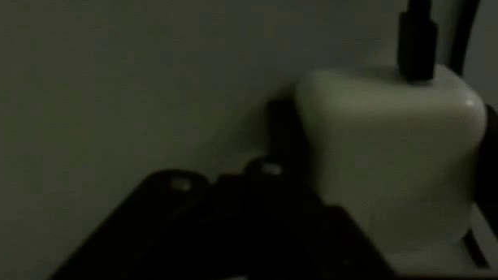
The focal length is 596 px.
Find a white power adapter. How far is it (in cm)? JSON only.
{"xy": [393, 152], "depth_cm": 14.1}
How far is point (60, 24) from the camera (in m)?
0.15
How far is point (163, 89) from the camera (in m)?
0.16
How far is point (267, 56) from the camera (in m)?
0.16
